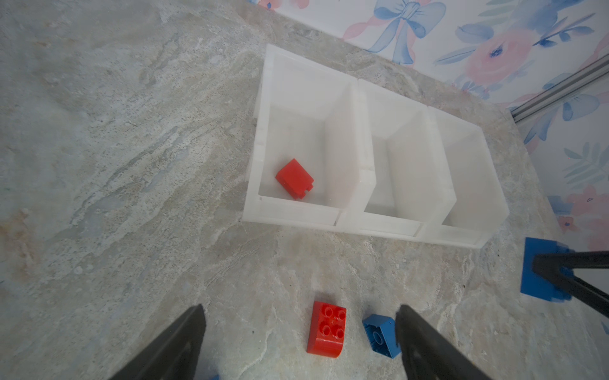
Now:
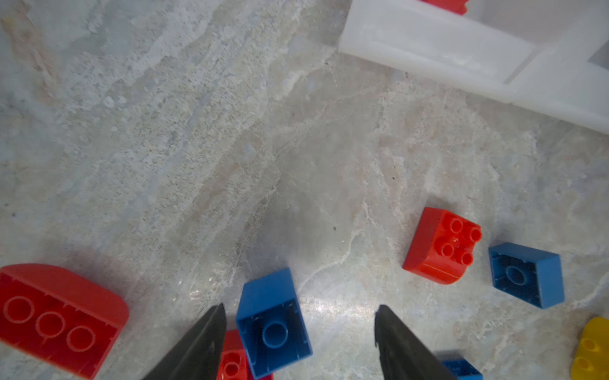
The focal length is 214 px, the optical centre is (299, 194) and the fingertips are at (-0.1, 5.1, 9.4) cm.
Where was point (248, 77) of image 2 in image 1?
[187, 236]
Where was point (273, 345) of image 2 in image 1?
out of view
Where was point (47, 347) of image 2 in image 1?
out of view
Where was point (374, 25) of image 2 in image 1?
[258, 210]
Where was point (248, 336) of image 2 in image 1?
out of view
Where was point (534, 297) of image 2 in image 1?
[388, 351]
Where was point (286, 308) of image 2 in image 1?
out of view
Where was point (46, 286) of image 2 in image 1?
out of view
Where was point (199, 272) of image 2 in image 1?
out of view
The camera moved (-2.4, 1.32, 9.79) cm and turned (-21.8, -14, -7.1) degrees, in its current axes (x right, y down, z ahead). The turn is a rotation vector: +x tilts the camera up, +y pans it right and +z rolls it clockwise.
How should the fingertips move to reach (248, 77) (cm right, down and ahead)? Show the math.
Match in image 1: (187, 236)
Lens distortion: small, but non-square pixels can throw off triangulation
Estimated depth ≈ 14.0 cm
Right of the camera ≈ -3.4 cm
Down from the camera ≈ -7.2 cm
From the fingertips = (right, down, depth) − fingertips = (-3.4, -7.2, 14.0) − (-0.1, 5.1, 9.4) = (-3.3, -12.3, 4.6) cm
Would closing now pinch that exact spot? no
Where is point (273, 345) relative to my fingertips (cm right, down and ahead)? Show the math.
Match in image 1: out of view, so can't triangulate
Estimated depth ≈ 10.8 cm
Right of the camera ≈ -1.3 cm
Down from the camera ≈ 7.1 cm
From the fingertips = (right, down, depth) − fingertips = (-1.3, 7.1, 10.8) − (-0.1, 5.1, 9.4) = (-1.2, 2.0, 1.4) cm
Would closing now pinch that exact spot? no
